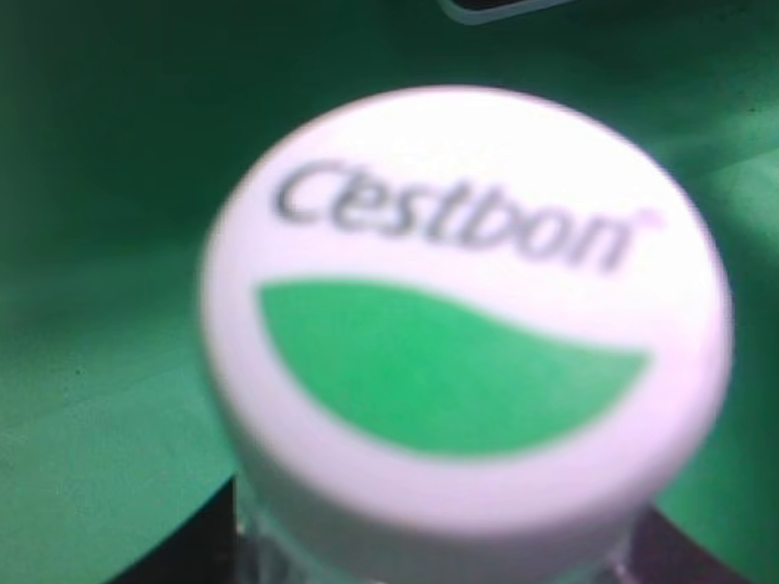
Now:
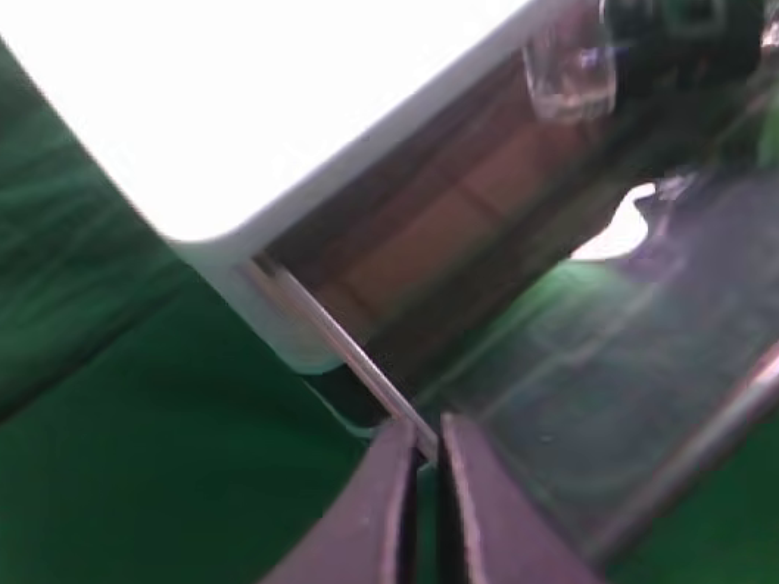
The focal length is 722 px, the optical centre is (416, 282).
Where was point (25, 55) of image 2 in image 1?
out of view
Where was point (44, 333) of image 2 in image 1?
out of view
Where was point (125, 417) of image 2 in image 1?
out of view
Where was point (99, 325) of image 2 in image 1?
out of view
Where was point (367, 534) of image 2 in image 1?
on the gripper
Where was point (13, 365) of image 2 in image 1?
out of view
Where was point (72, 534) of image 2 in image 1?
out of view
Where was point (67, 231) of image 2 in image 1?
out of view
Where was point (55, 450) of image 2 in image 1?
out of view
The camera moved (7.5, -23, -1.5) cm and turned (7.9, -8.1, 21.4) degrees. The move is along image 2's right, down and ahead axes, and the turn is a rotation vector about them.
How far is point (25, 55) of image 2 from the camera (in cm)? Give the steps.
Same point in image 1: out of view, so can't triangulate
Depth ≈ 29.9 cm
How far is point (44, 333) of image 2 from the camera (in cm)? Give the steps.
Same point in image 1: out of view, so can't triangulate
Depth ≈ 56.7 cm
